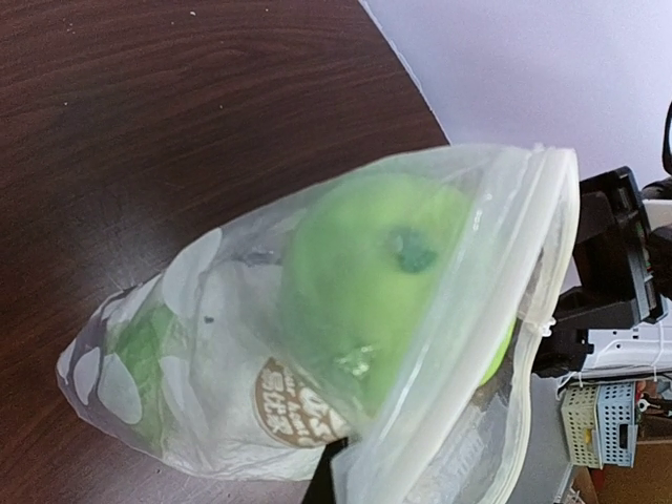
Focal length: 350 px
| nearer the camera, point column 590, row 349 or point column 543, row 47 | point column 590, row 349 |
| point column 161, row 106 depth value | 10.6 inches |
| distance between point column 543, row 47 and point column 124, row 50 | 21.9 inches |
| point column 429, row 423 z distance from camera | 2.5 inches |
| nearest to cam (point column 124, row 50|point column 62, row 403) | point column 62, row 403 |
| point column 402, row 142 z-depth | 18.4 inches |
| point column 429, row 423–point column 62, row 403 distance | 10.0 inches |
